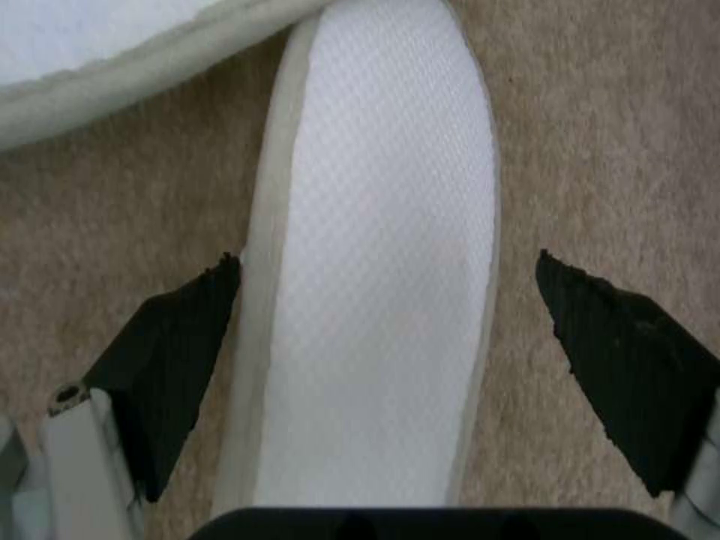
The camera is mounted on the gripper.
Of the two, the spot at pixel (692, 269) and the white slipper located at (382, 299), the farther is the spot at pixel (692, 269).
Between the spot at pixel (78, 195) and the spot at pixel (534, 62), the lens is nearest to the spot at pixel (78, 195).
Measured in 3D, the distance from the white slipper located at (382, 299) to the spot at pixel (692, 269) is 26.0 centimeters.
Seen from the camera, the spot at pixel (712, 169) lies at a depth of 27.4 centimeters.
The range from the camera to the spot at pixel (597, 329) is 9.8 centimeters.
